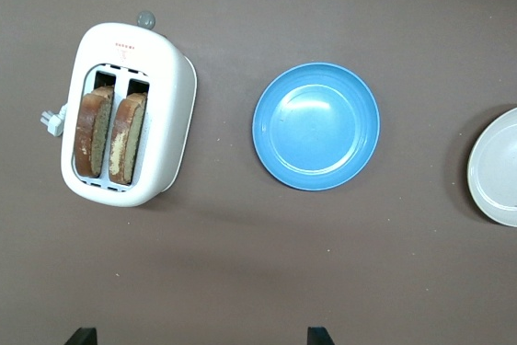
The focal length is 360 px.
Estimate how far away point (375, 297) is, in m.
0.63
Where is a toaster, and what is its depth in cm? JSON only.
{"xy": [127, 57], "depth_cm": 41.8}
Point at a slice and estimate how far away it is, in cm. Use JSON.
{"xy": [95, 109], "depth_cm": 39.2}
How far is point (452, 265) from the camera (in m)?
0.62
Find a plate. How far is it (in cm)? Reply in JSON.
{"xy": [315, 117], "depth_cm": 57.1}
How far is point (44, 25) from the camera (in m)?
0.57
